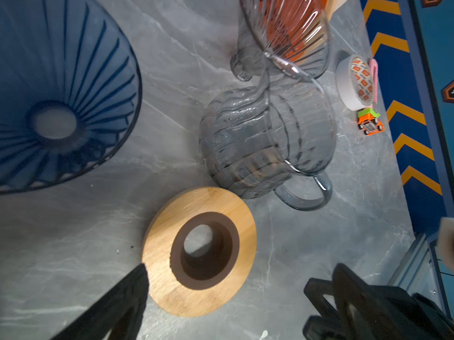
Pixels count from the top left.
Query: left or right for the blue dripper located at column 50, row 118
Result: left
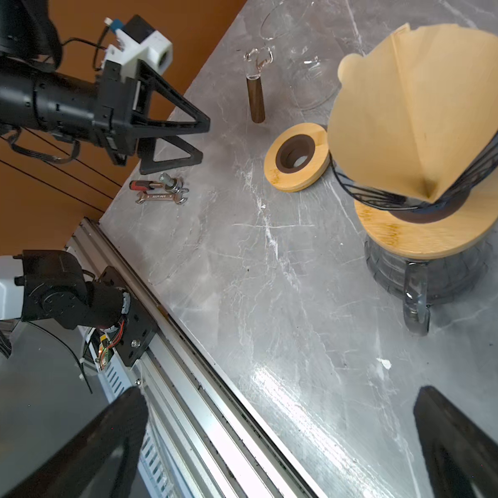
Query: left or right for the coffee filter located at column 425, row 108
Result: right
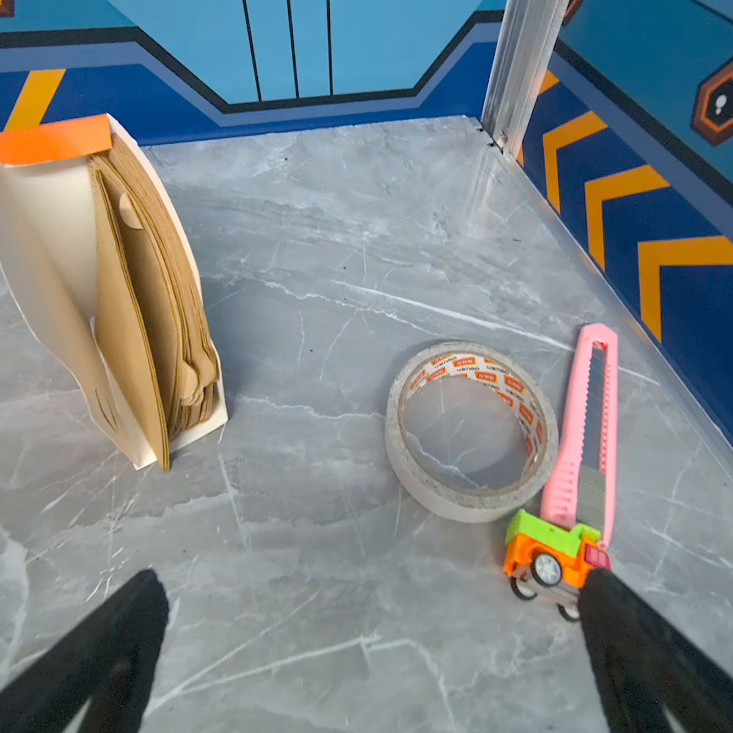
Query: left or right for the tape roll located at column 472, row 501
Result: right
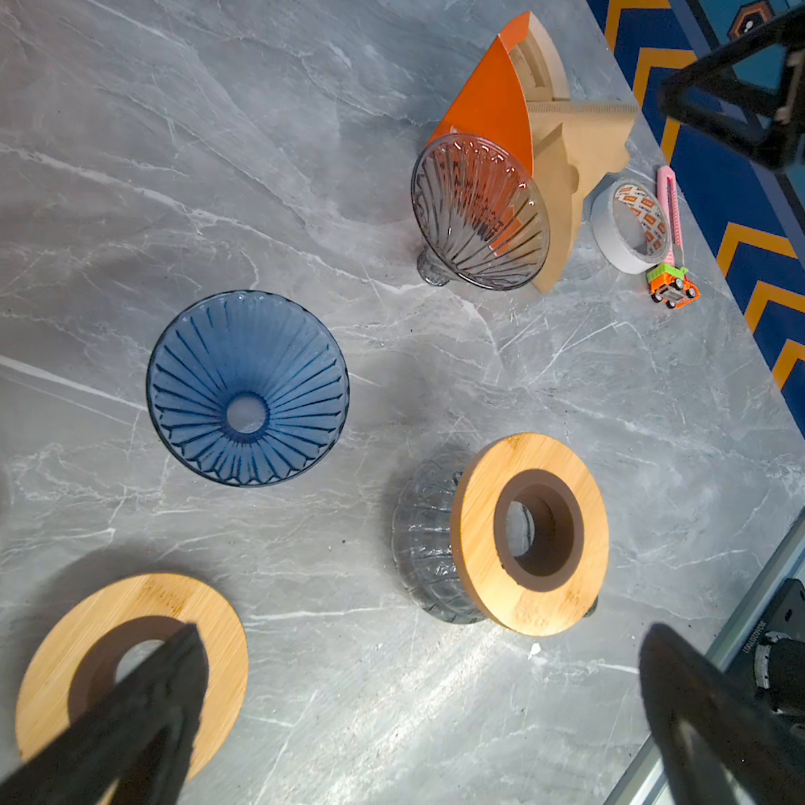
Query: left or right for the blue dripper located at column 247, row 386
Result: left
